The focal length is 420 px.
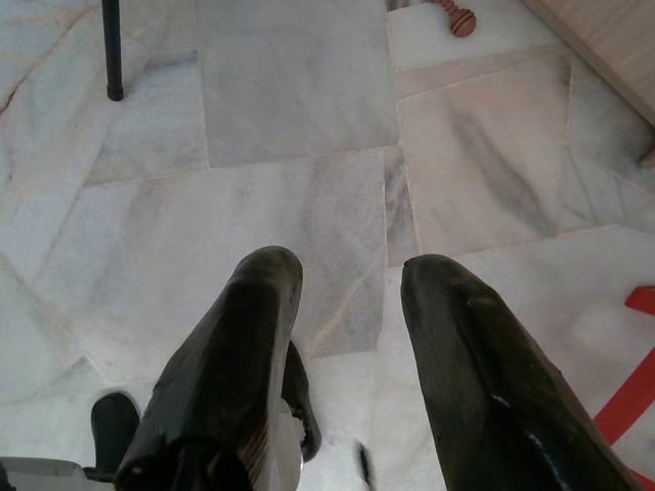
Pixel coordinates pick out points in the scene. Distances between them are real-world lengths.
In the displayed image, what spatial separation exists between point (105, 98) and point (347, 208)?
45.7 cm

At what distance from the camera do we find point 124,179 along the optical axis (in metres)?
0.696

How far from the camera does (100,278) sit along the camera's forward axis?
684mm

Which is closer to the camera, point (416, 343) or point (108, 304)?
point (416, 343)

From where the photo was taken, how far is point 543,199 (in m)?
0.683

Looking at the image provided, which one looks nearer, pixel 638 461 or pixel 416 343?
pixel 416 343

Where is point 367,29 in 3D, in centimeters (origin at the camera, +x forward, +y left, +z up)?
(71.4, -7.2, 37.0)

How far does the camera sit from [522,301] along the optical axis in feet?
2.193

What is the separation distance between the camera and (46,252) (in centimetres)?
69.0

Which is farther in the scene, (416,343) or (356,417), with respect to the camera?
(356,417)

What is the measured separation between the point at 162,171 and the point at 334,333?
39.6 cm

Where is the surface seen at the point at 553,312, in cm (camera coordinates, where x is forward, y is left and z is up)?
(66.7, -36.9, -11.5)

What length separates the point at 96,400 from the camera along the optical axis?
0.666m

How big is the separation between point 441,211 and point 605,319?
31.6 centimetres

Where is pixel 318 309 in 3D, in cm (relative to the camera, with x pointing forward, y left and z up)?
(67.0, 1.2, -11.0)

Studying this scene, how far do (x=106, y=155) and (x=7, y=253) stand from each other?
9.13 inches

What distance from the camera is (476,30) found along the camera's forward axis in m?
0.710

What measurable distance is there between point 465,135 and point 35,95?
0.741 metres

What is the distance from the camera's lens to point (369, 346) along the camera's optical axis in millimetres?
662

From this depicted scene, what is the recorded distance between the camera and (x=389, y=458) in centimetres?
64.8

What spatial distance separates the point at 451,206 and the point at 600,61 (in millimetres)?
303
